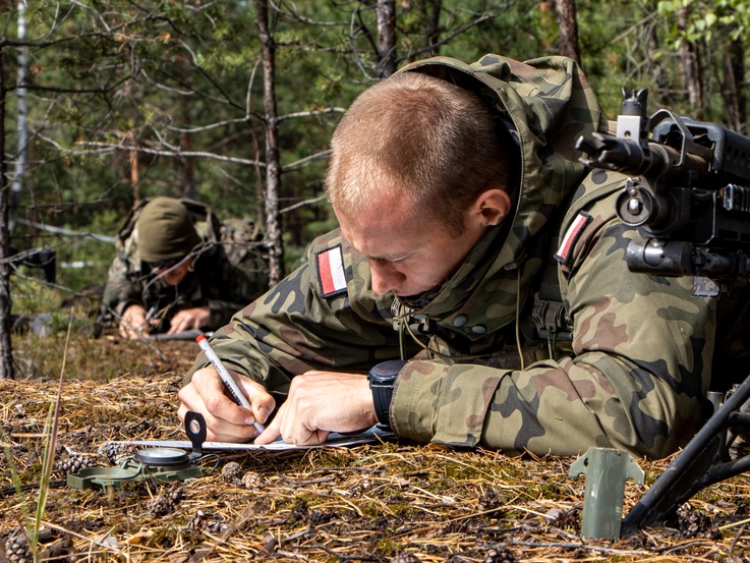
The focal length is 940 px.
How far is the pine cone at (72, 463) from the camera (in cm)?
272.9
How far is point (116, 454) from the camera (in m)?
2.902
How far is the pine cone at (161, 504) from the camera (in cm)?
237.1
